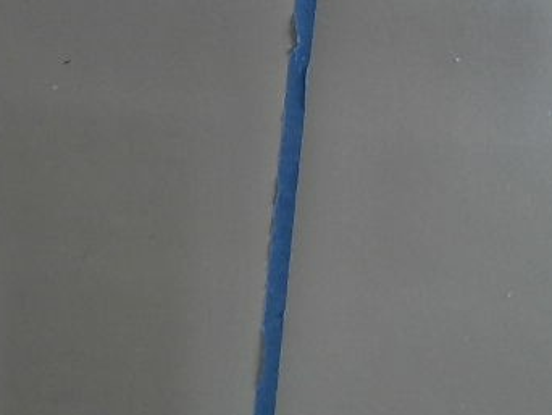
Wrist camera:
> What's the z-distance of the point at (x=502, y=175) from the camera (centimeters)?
35.0
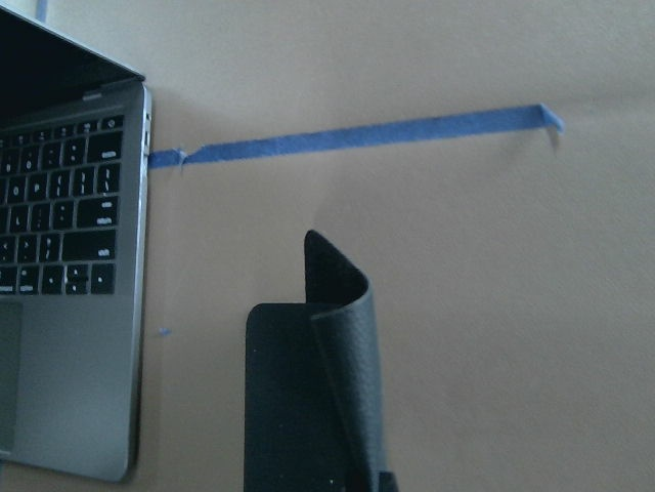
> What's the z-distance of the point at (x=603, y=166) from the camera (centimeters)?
18.2
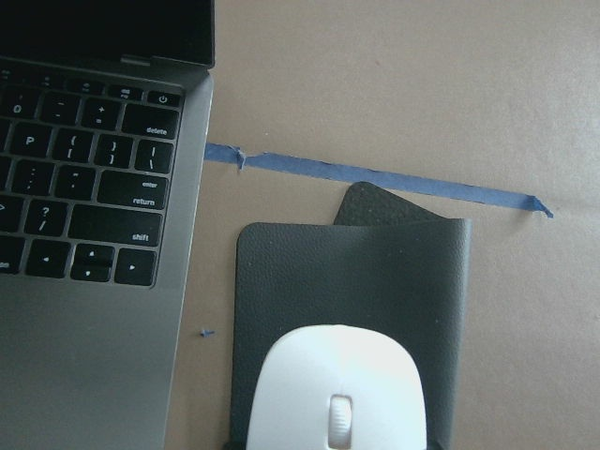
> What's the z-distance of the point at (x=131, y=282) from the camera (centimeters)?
20.5
